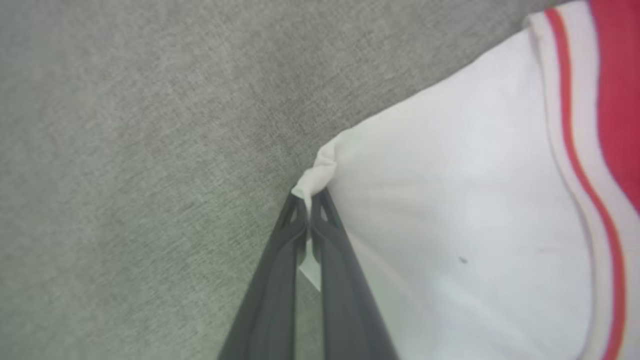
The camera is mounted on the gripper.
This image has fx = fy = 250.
Query: Tell me the distance from the viewpoint to the spot at (450,225). (in inches)
Result: 3.7
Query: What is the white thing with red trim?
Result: It is a piece of fabric, possibly a garment.
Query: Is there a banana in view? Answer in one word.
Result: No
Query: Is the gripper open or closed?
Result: The gripper is closed, pinching some fabric.
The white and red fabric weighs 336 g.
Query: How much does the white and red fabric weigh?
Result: The white and red fabric weighs 336 g.
